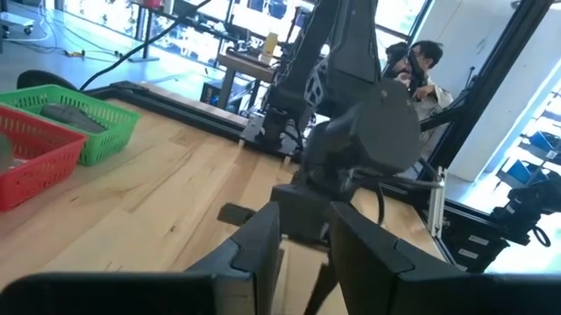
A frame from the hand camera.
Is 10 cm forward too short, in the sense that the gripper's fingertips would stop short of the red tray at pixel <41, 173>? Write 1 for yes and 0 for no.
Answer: 1
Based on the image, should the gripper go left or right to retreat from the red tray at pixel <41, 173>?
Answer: right
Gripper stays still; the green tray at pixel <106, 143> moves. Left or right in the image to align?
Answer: right
